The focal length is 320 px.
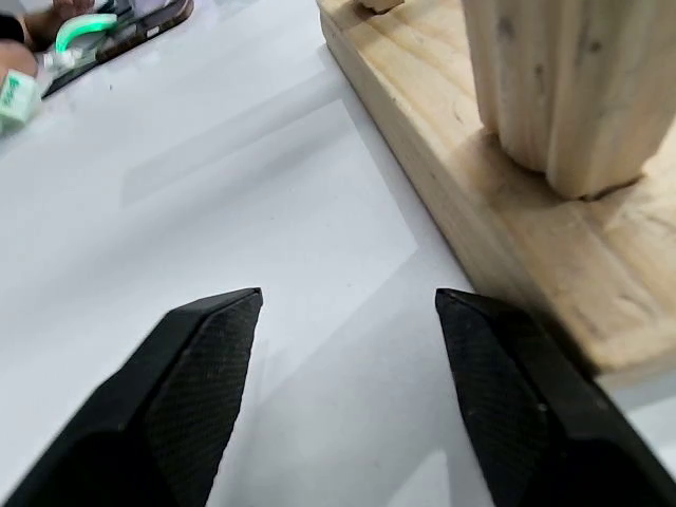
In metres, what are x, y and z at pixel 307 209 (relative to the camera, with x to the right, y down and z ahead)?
(-0.017, -0.031, 0.149)

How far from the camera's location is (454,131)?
0.331ft

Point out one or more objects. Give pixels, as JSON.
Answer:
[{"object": "seat", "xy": [450, 206]}]

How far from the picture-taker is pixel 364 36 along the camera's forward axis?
0.164m

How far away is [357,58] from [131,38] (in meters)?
0.443

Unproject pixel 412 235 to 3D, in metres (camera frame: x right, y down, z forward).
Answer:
(0.026, -0.016, 0.125)

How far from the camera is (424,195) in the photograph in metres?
0.127

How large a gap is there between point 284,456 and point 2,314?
19.7 cm

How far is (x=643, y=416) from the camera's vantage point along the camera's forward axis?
0.071 metres

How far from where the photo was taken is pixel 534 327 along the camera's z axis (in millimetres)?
62

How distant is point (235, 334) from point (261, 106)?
0.619 feet

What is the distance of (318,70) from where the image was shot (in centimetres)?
22.0

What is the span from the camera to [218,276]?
0.469 ft

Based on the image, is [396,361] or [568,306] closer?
[568,306]

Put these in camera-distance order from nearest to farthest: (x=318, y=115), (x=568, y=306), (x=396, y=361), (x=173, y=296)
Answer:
1. (x=568, y=306)
2. (x=396, y=361)
3. (x=173, y=296)
4. (x=318, y=115)

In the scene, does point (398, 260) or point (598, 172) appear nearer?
point (598, 172)

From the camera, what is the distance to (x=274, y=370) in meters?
0.111

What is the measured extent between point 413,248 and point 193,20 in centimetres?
47.1
